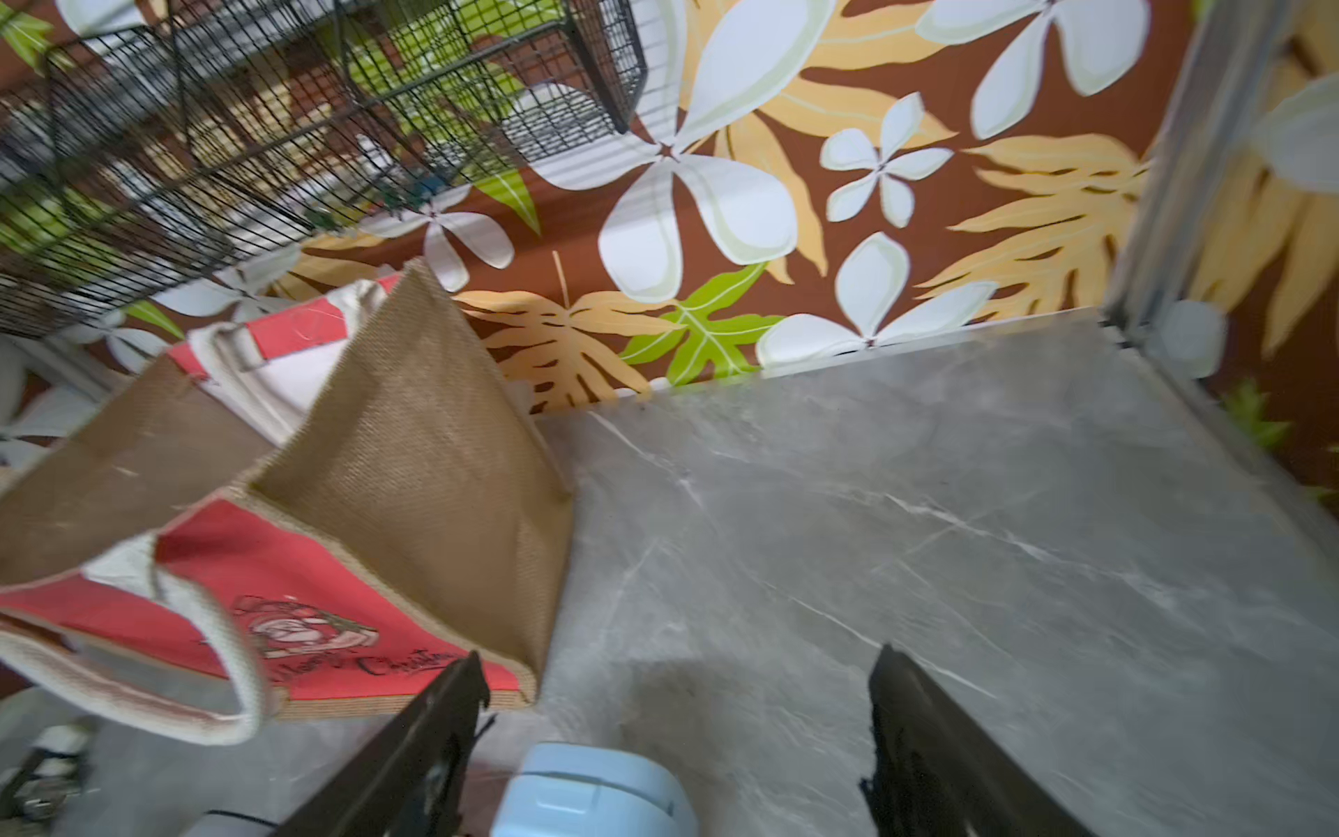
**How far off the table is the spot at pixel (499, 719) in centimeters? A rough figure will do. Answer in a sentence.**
It's 0 cm up.

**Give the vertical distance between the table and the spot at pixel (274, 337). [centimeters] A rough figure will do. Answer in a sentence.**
Its height is 23 cm.

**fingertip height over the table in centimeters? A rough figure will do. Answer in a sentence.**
I'd estimate 23 cm.

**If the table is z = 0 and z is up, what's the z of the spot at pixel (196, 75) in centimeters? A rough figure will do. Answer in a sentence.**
It's 37 cm up.

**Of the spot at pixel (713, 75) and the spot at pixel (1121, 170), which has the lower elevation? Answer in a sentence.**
It's the spot at pixel (1121, 170).

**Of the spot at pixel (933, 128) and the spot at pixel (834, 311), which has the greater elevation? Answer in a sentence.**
It's the spot at pixel (933, 128).

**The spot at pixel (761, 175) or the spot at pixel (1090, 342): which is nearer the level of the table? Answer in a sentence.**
It's the spot at pixel (1090, 342).

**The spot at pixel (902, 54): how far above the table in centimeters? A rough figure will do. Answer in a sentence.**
It's 23 cm up.

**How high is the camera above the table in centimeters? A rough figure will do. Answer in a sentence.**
The camera is at 33 cm.

